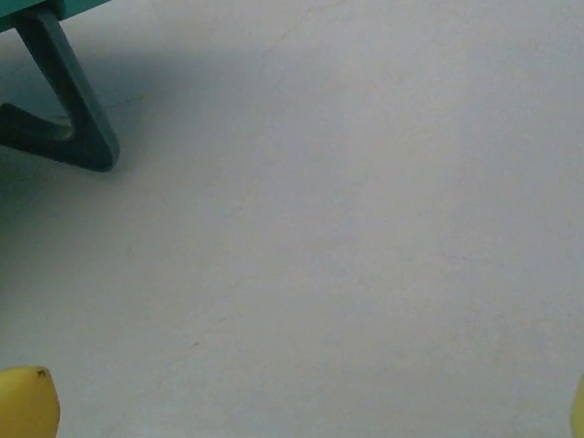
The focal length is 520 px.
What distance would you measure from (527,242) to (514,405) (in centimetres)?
6.0

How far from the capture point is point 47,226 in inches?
9.12

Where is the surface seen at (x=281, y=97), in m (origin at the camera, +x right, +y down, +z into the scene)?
(-0.005, -0.060, 0.260)

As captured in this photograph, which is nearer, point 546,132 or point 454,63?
point 546,132

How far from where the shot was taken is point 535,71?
9.51 inches

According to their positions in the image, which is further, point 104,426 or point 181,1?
point 181,1

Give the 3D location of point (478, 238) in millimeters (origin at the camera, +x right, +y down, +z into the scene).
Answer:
(69, 7, 191)

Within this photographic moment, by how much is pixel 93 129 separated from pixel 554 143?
189 mm

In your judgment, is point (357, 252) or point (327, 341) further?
point (357, 252)

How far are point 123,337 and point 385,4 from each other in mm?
228

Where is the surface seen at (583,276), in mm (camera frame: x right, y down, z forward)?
(99, 20, 175)

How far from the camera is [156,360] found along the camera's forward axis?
0.600 feet

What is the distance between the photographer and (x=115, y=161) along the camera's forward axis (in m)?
0.23

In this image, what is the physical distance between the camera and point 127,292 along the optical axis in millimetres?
203

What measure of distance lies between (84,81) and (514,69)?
0.19 meters

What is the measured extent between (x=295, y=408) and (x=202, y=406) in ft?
0.10

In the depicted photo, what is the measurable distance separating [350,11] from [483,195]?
152 millimetres

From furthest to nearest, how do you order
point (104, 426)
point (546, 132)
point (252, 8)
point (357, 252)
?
1. point (252, 8)
2. point (546, 132)
3. point (357, 252)
4. point (104, 426)

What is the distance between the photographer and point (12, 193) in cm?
25.0

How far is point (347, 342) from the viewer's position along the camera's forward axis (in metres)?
0.17

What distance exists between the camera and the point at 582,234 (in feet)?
0.60

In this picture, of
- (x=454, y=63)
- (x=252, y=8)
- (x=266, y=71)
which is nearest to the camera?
(x=454, y=63)

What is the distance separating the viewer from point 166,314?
0.19 metres
